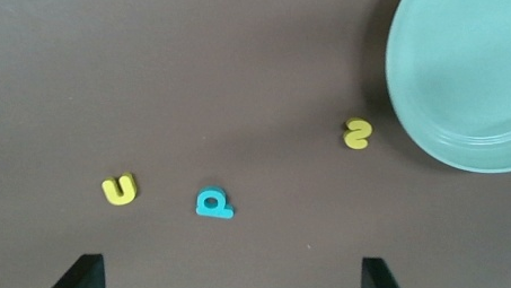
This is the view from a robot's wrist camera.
To line up with the green plate near (504, 52), the gripper must shift right.
The remaining forward travel before the fingers are even with the green plate near (504, 52) is 0.193 meters.
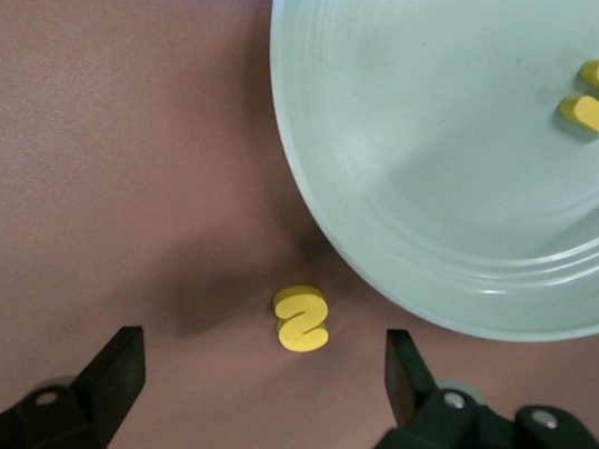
To line up with the pale green plate near (433, 38), the gripper must shift right.
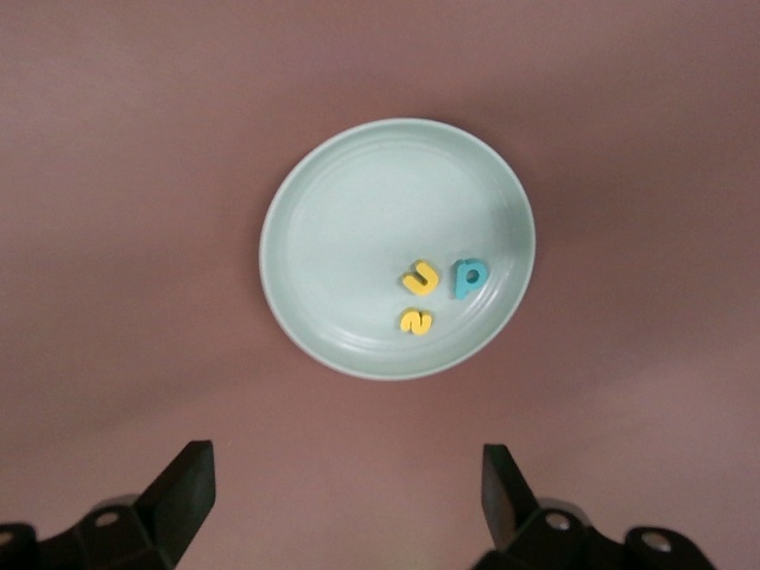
To line up with the pale green plate near (397, 192), the gripper must shift right.
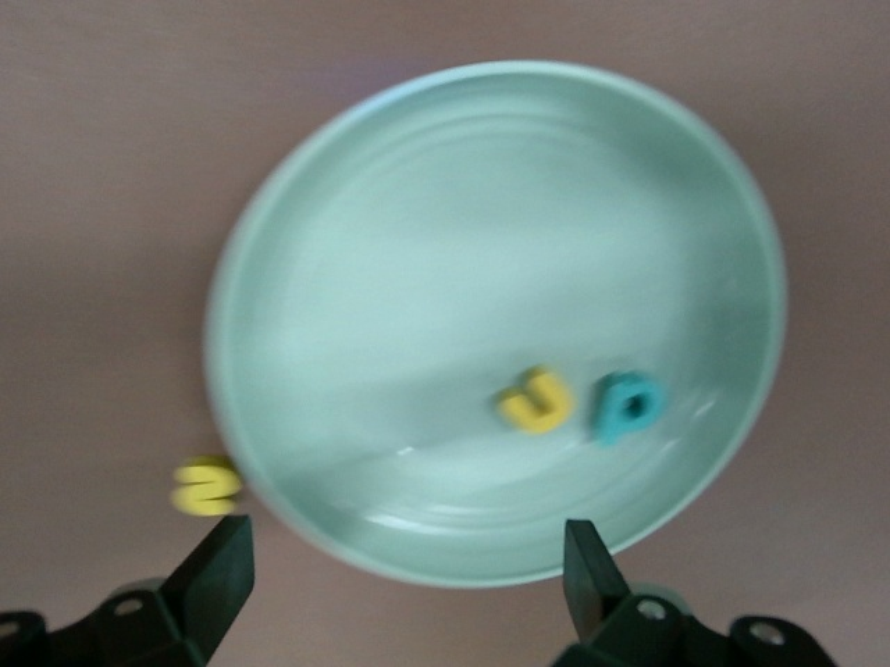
To line up with the pale green plate near (492, 221), the gripper must shift right.
